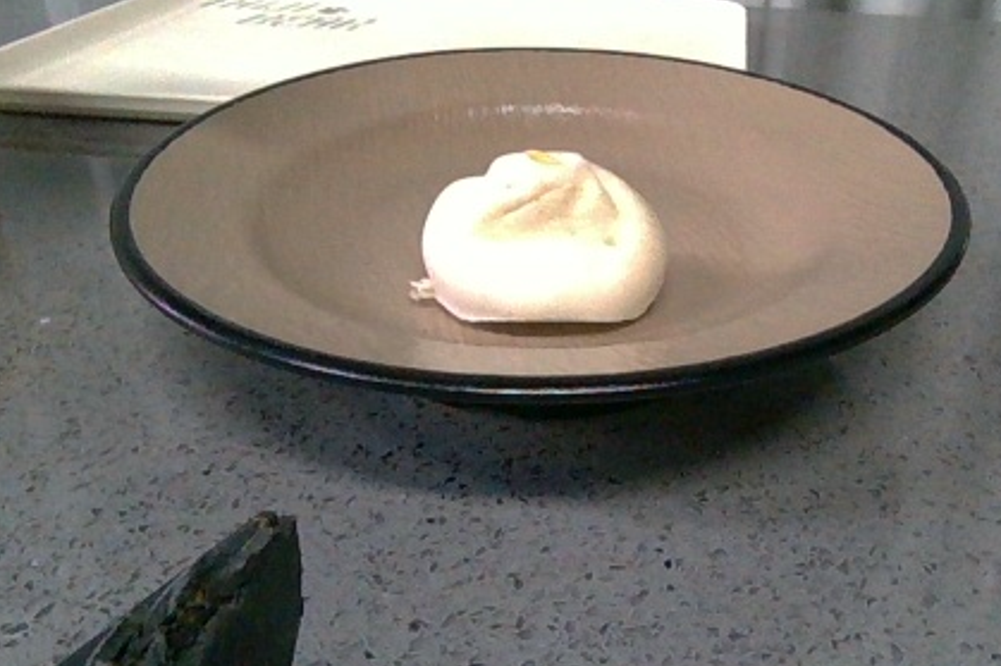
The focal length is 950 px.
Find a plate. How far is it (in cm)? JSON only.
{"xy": [266, 227], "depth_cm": 25.2}
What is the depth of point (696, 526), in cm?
20.8
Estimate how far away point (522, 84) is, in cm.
33.8
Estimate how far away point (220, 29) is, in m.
0.596
